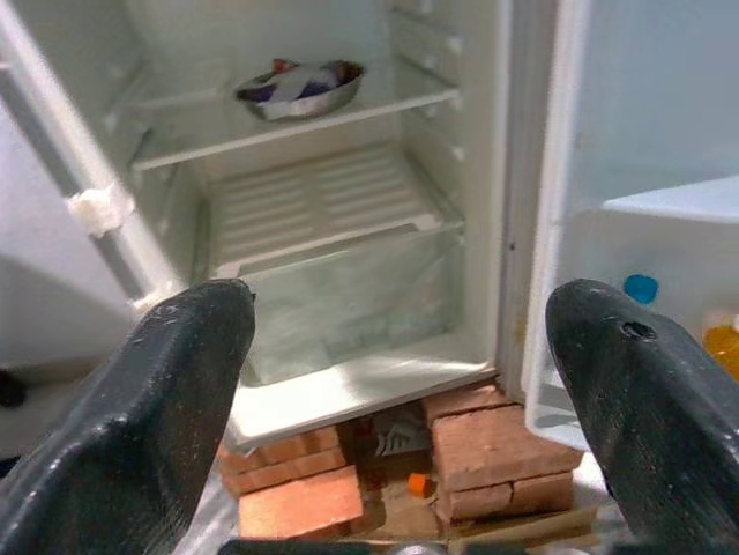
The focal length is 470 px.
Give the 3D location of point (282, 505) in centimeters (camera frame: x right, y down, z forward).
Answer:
(-14.7, 37.1, 76.4)

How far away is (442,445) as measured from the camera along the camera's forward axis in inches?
27.05

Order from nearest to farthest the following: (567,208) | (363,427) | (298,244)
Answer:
1. (567,208)
2. (298,244)
3. (363,427)

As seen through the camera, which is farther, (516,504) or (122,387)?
(516,504)

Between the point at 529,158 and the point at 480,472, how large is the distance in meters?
0.450

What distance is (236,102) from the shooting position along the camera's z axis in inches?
21.22

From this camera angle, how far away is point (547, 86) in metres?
0.374

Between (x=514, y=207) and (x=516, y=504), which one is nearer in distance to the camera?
(x=514, y=207)

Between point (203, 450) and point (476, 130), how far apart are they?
51.3 cm

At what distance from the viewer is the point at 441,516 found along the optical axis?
29.68 inches

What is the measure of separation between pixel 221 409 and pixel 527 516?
30.59 inches

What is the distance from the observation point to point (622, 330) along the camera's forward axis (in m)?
0.075

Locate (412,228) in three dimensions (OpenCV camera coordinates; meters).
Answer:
(0.054, -0.067, 0.633)

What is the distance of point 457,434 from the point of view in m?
0.695

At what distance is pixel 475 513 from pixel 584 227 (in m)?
0.513

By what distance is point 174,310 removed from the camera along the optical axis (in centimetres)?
7.6

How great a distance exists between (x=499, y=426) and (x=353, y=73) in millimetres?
528

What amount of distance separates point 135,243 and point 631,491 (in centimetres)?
50.0

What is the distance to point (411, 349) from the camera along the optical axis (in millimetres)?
758

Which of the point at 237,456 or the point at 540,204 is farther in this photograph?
the point at 237,456

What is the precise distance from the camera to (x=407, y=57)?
2.191ft

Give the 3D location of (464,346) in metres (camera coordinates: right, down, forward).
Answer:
(0.147, 0.108, 0.748)

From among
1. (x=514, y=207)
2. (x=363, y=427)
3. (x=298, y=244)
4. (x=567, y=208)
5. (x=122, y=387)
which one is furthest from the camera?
(x=363, y=427)
